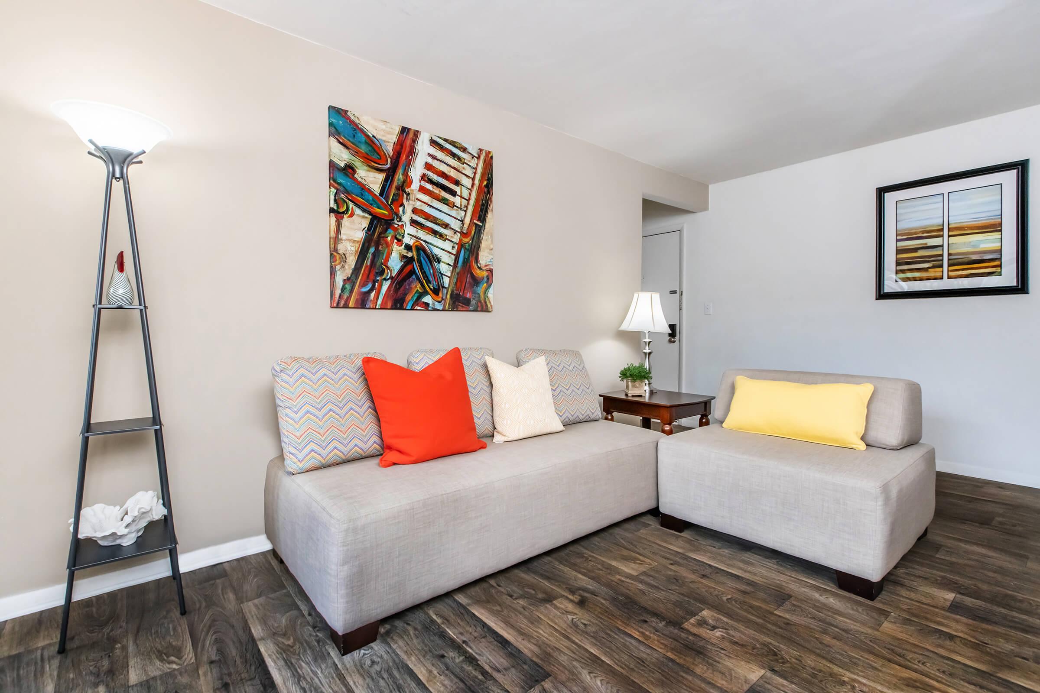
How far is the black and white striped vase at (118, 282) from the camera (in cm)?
176.9
